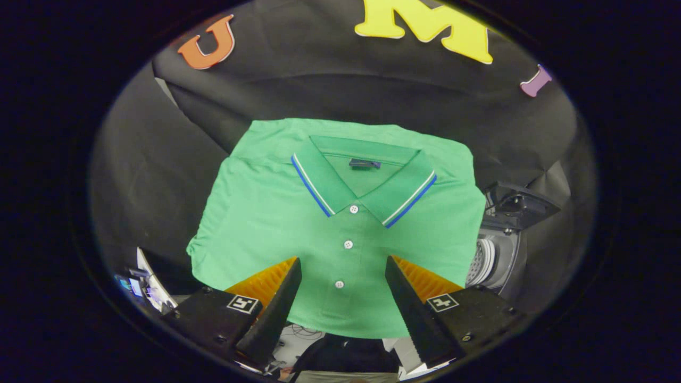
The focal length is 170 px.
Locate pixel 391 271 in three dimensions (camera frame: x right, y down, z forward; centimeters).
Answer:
(3.9, 7.7, 13.0)

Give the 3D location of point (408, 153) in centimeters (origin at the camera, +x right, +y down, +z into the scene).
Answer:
(8.1, -5.8, 20.4)

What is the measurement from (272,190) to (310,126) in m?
0.121

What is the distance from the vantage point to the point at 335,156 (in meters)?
0.205

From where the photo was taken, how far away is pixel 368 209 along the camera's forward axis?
0.177 meters

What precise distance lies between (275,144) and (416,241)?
227mm

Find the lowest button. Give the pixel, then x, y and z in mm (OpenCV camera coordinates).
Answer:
(339, 284), at (-6, 102, 146)

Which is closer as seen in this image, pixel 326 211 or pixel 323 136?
pixel 326 211

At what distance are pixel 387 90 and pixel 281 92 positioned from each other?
36.7 centimetres

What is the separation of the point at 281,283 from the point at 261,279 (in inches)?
0.61

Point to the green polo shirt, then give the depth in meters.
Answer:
[276, 213], 0.177 meters

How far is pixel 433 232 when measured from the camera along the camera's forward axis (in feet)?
0.550

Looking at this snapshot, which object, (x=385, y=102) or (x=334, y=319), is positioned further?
(x=385, y=102)

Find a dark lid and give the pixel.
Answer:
(518, 205)

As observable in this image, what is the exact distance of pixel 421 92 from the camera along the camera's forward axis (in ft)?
1.350

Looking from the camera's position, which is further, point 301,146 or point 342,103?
point 342,103

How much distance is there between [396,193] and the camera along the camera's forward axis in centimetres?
18.3

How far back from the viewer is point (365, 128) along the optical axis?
0.747 feet

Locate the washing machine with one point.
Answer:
(503, 250)

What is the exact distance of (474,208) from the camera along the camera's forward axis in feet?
0.585

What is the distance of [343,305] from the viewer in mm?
136
